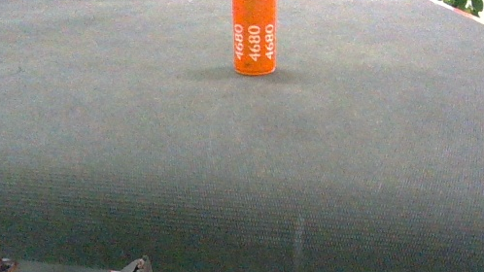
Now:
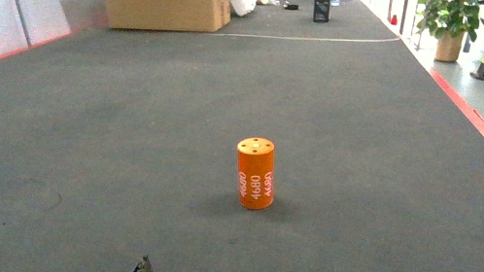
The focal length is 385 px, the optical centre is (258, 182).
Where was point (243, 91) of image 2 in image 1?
hidden
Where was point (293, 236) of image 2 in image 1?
[300, 92]
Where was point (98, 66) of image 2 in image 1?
out of view
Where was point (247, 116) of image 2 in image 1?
hidden
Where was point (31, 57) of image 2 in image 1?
out of view
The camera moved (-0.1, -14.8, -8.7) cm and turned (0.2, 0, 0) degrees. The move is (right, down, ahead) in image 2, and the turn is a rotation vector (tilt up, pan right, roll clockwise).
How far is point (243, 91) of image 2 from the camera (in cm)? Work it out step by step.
Same point in image 1: hidden, so can't triangulate
Depth ≈ 91.3 cm
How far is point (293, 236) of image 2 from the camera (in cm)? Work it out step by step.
Same point in image 1: (300, 92)
Lens distortion: small
With the camera's turn undone = (300, 92) rotated by (-0.2, 0, 0) degrees = (300, 93)
Shift in y = 93 - 236 = -143 px
Pixels from centre = 93 - 182 = -89 px
Depth = (focal length · move down - pixels from centre · move ahead) / shift = (385 · (-14.8) - (-89) · (-8.7)) / (-143) = (-5698 - 774.3) / (-143) = -6472.3 / (-143) = 45.3 cm
